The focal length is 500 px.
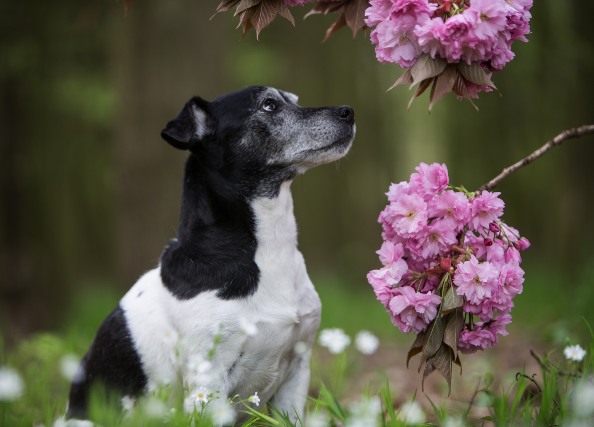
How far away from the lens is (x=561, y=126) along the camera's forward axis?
8.66 metres

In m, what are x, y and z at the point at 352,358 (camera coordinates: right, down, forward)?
(0.53, 1.40, 4.83)

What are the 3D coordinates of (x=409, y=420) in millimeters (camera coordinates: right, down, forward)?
(509, 935, 2246)

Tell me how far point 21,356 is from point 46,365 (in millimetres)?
668

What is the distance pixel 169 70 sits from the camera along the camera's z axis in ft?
17.1

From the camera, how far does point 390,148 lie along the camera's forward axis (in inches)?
433

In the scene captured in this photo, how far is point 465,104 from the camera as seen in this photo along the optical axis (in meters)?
10.9

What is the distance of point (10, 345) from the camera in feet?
20.3

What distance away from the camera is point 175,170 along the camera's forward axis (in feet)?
17.2

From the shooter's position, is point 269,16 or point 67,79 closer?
point 269,16

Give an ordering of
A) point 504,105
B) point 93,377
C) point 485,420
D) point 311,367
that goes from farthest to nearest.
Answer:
point 504,105
point 311,367
point 93,377
point 485,420

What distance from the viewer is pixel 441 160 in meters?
11.5

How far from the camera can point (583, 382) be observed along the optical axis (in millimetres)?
2178

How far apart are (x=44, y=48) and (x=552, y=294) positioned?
27.1 feet

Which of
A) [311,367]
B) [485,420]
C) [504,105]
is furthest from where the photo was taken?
[504,105]

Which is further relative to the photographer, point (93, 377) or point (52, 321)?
point (52, 321)

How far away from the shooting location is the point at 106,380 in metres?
2.85

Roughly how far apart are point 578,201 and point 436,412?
5.80 metres

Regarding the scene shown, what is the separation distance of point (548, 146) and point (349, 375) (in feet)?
11.0

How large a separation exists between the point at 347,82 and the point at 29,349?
849cm

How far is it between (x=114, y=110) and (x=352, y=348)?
415 centimetres

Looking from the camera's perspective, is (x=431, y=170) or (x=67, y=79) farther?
(x=67, y=79)

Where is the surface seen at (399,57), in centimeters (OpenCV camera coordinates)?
(43, -66, 211)
